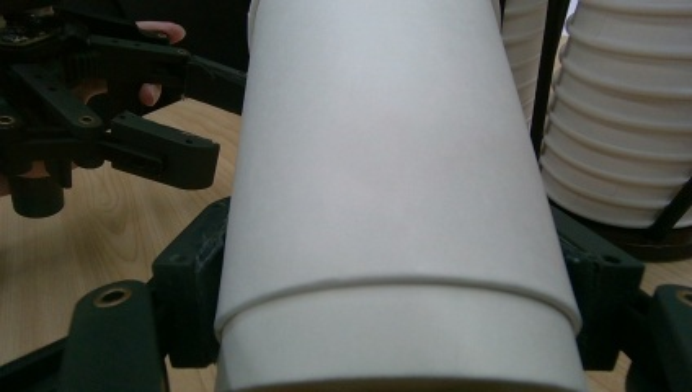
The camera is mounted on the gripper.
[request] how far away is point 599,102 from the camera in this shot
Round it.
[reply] about 15 centimeters
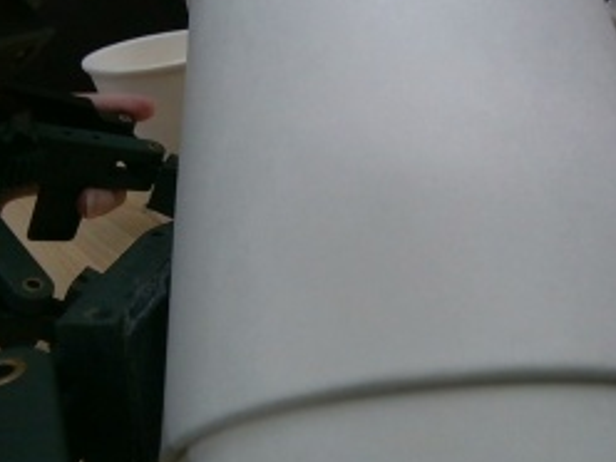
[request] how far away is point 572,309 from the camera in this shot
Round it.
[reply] about 4 centimeters
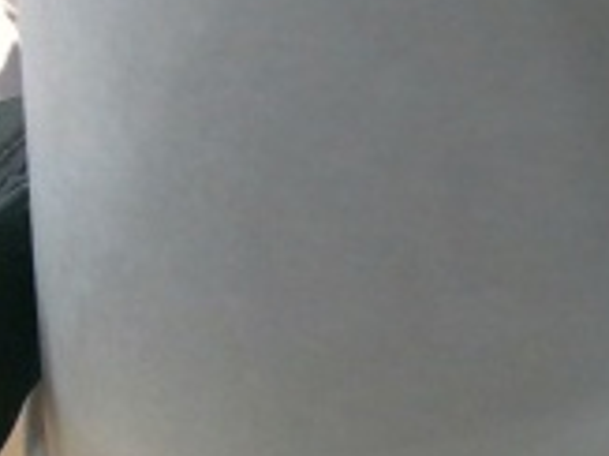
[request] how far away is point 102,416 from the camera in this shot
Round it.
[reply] about 7 centimeters
